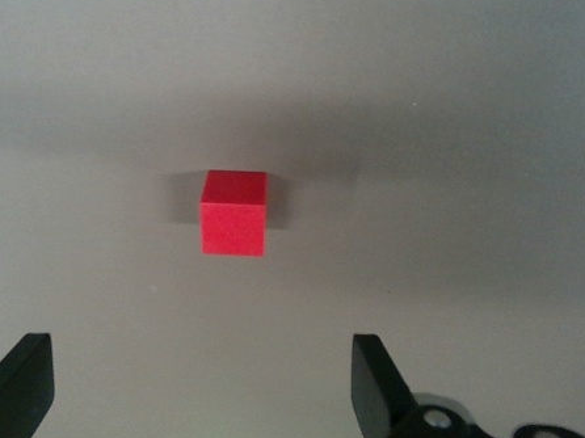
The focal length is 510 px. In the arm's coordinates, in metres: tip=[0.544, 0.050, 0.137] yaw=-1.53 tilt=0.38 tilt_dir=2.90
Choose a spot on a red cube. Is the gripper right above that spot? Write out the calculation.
Red cube: at (232, 207)
Going straight down, the gripper lands at: (237, 204)
Gap right in the picture ~ -0.002 m
Gap up in the picture ~ -0.001 m
Picture right, in the arm's axes = (cos(yaw), sin(yaw)) = (cos(-1.53), sin(-1.53)) = (0.041, -0.999)
Picture up, in the arm's axes = (-sin(yaw), cos(yaw)) = (0.999, 0.041)
Move = gap right * picture right + gap up * picture up = -0.002 * (0.041, -0.999) + (-0.001) * (0.999, 0.041) = (-0.001, 0.002) m
New position = tip + move = (0.544, 0.050) + (-0.001, 0.002) = (0.543, 0.052) m
Length of the move = sqrt((-0.001)**2 + 0.002**2) = 0.002 m
Lined up (within 0.02 m)? 0.002 < 0.02, so yes
